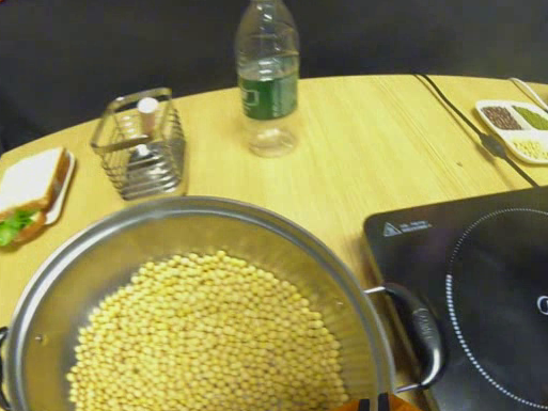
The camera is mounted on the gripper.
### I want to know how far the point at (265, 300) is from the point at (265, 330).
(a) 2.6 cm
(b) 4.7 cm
a

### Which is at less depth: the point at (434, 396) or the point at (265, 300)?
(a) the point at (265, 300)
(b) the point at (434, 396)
b

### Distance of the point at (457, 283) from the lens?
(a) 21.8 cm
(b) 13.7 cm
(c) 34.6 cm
a

